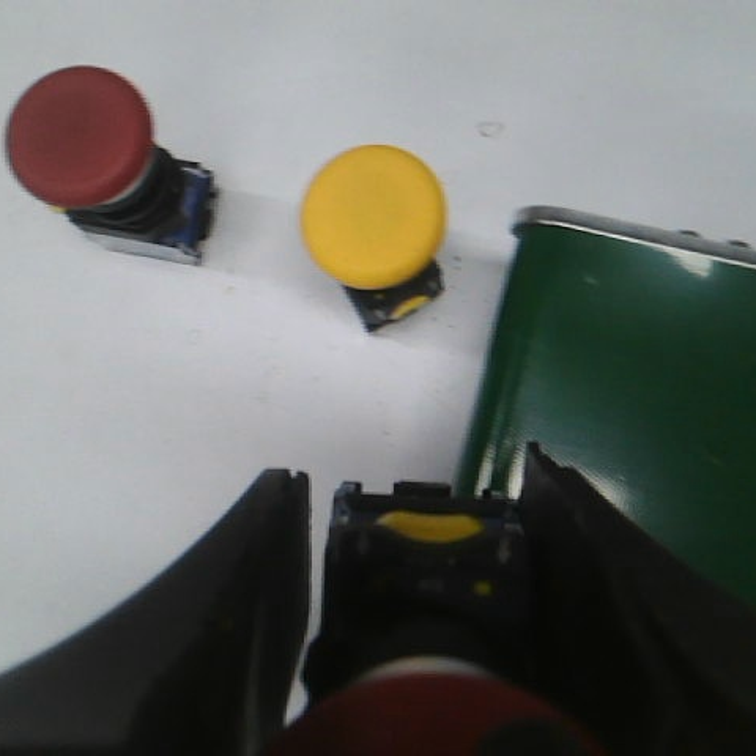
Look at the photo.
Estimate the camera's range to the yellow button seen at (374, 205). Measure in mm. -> 199 millimetres.
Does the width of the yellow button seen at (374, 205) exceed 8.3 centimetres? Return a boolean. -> False
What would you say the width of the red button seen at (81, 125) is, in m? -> I'd put it at 0.037 metres.
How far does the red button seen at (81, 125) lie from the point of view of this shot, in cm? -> The red button seen at (81, 125) sits about 20.4 centimetres away.
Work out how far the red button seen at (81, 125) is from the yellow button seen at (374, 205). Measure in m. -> About 0.080 metres, straight-line.
